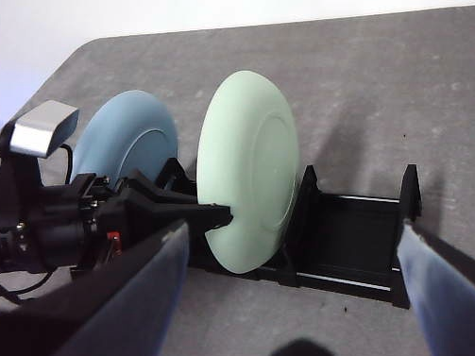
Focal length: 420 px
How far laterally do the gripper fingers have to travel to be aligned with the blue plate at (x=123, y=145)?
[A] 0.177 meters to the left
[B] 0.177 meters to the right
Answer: A
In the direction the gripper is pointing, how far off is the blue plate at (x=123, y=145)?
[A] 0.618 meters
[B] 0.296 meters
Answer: B
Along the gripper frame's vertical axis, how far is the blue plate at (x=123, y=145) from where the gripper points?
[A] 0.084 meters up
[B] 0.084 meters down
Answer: B
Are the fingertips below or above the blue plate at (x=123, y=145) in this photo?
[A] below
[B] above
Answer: A
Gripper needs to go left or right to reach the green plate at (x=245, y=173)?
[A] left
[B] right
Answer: A
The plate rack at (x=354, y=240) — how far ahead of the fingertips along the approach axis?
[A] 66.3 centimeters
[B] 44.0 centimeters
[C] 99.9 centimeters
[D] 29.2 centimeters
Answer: D
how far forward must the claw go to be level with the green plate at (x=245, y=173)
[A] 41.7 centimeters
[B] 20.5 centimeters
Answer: B
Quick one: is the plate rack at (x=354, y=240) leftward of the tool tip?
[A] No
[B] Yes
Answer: A
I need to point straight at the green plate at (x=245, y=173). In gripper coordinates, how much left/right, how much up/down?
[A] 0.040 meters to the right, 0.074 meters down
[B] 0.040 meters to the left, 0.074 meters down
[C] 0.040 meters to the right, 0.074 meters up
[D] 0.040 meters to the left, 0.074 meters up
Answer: B
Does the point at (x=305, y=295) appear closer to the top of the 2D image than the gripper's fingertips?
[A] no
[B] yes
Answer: A
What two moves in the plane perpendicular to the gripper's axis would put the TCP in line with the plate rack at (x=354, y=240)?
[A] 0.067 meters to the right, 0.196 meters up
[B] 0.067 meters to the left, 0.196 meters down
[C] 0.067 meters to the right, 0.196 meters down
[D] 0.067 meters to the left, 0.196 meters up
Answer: C
